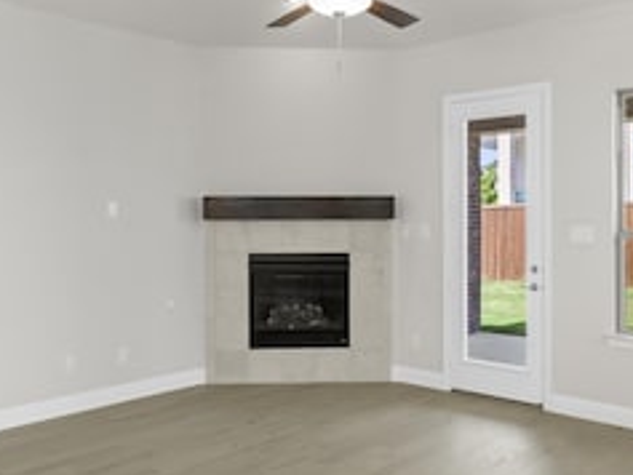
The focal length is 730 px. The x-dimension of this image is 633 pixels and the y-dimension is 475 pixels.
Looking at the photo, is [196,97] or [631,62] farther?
[196,97]

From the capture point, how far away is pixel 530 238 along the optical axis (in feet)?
18.3

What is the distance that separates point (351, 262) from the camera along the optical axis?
21.1 feet

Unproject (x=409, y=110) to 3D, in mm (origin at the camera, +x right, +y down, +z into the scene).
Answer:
(808, -1097, 6264)

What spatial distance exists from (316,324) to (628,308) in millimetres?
2634

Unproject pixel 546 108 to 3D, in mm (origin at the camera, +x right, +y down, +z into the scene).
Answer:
(1713, -968, 5402)

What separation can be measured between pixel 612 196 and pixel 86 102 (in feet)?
12.9

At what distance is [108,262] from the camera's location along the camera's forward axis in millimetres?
5778

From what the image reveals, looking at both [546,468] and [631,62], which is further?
[631,62]

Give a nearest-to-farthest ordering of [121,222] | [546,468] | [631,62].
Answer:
[546,468], [631,62], [121,222]

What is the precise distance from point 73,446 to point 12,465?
1.37ft

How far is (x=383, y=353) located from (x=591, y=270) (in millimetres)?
1995

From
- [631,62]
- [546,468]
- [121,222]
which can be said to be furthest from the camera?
[121,222]

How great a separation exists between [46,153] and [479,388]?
149 inches

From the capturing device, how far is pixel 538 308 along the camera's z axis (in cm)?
551

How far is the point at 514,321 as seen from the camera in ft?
19.0

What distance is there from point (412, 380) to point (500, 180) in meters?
1.87

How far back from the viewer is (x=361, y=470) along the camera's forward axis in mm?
4177

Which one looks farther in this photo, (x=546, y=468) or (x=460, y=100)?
(x=460, y=100)

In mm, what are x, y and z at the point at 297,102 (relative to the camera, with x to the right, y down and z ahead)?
(-163, -1192, 6412)

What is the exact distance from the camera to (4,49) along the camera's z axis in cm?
508

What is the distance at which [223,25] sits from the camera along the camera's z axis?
19.8ft

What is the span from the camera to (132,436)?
489 cm
